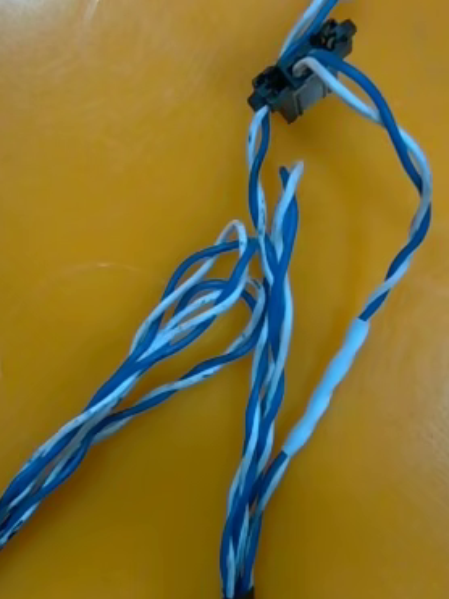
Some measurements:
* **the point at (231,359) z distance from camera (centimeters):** 9.3
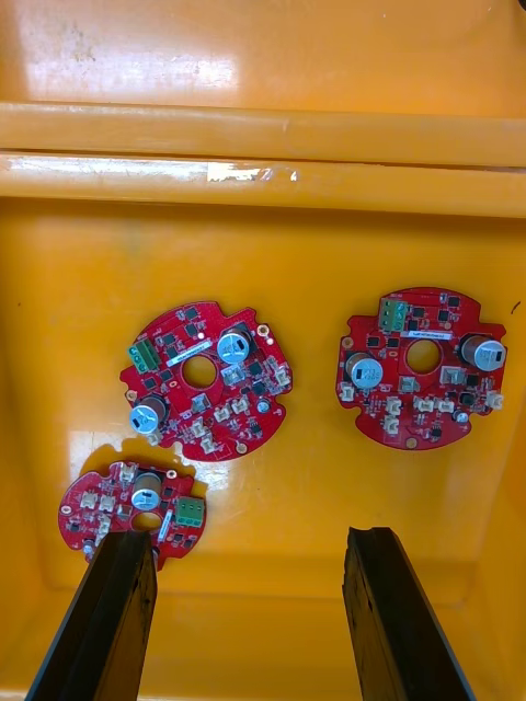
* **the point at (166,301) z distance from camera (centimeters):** 23.2
